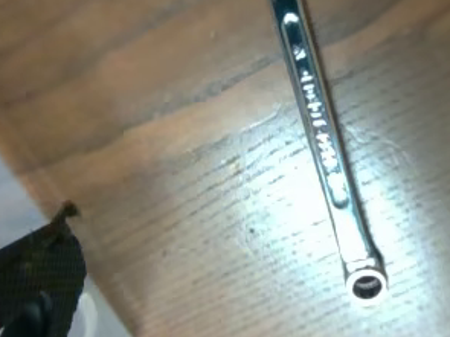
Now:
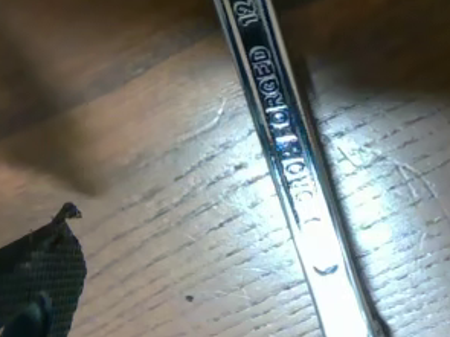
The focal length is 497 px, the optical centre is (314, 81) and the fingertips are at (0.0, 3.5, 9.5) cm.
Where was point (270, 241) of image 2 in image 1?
[307, 191]
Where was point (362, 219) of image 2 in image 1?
[363, 178]
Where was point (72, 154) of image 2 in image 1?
[187, 134]
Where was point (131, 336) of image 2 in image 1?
[212, 257]
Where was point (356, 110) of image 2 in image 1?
[360, 108]
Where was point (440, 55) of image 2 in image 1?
[411, 75]
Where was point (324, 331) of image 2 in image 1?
[338, 254]
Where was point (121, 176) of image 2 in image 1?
[215, 148]
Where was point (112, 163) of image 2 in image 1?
[210, 140]
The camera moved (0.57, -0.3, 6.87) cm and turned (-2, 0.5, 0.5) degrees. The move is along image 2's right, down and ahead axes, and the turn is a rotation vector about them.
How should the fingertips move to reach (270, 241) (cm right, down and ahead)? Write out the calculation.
Match in image 1: (307, 191)
Lens distortion: small
Without the rotation = (307, 191) rotated by (2, -0.5, -0.5) degrees = (304, 173)
Disparity in y = 173 − 241 = -68 px
Pixels from centre = 173 − 81 = 92 px
Depth = (focal length × move down − pixels from centre × move ahead) ÷ disparity = (497 × (-0.3) − 92 × 6.87) ÷ (-68) = (-149.1 − 632.04) ÷ (-68) = -781.14 ÷ (-68) = 11.5 cm
Right of the camera = (x − centre x) × depth ÷ focal length = (270 − 314) × 11.5 ÷ 497 = -1.0 cm
Down from the camera = (y − centre y) × depth ÷ focal length = (241 − 81) × 11.5 ÷ 497 = 3.7 cm
Offset = (right, down, depth) − fingertips = (-1.0, 3.7, 11.5) − (0.0, 3.5, 9.5) = (-1.0, 0.2, 2.0) cm
Between the fingers? no
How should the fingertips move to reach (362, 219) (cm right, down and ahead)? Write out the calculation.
Match in image 1: (363, 178)
Lens distortion: small
Without the rotation = (363, 178) rotated by (2, -0.5, -0.5) degrees = (359, 160)
Disparity in y = 160 − 219 = -59 px
Pixels from centre = 160 − 81 = 79 px
Depth = (focal length × move down − pixels from centre × move ahead) ÷ disparity = (497 × (-0.3) − 79 × 6.87) ÷ (-59) = (-149.1 − 542.73) ÷ (-59) = -691.83 ÷ (-59) = 11.7 cm
Right of the camera = (x − centre x) × depth ÷ focal length = (362 − 314) × 11.7 ÷ 497 = 1.1 cm
Down from the camera = (y − centre y) × depth ÷ focal length = (219 − 81) × 11.7 ÷ 497 = 3.2 cm
Offset = (right, down, depth) − fingertips = (1.1, 3.2, 11.7) − (0.0, 3.5, 9.5) = (1.1, -0.3, 2.2) cm
Between the fingers? no
